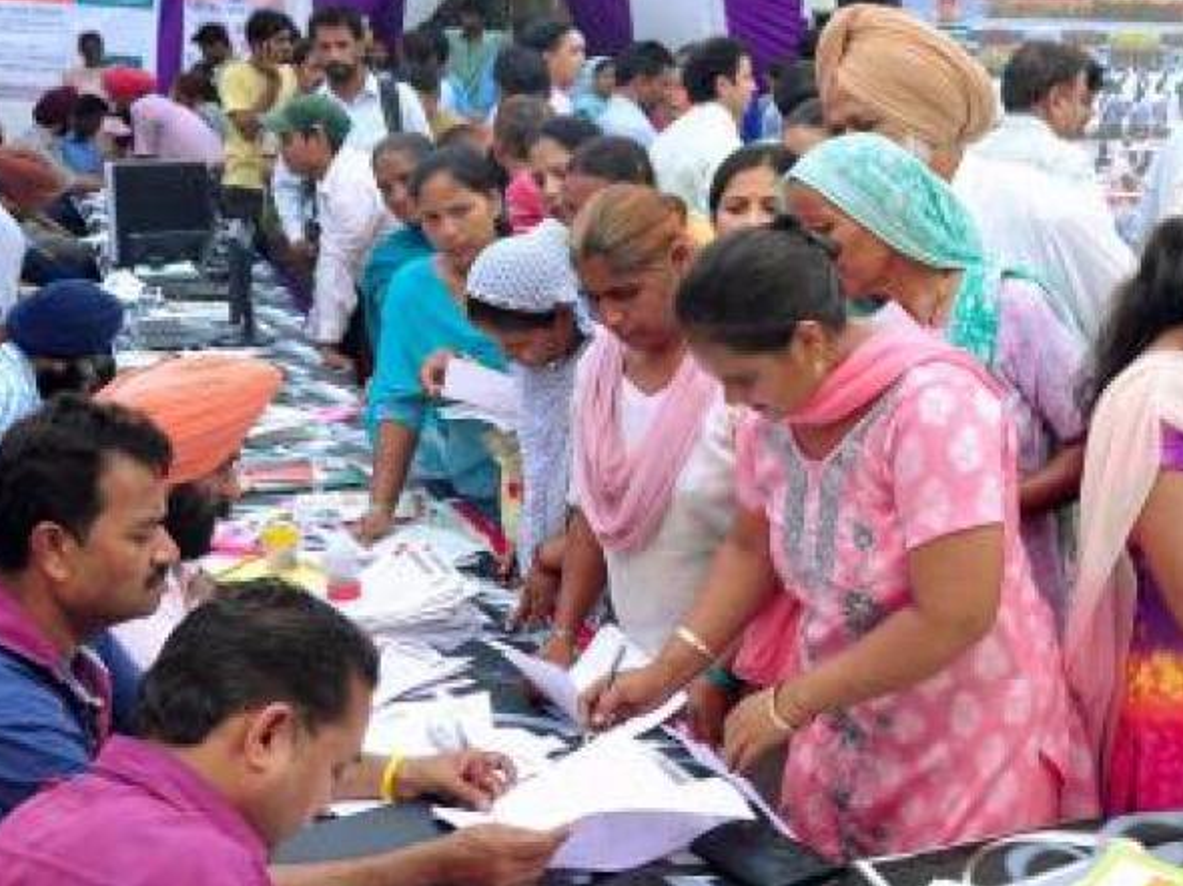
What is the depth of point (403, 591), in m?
2.656
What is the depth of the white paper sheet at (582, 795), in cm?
179.6
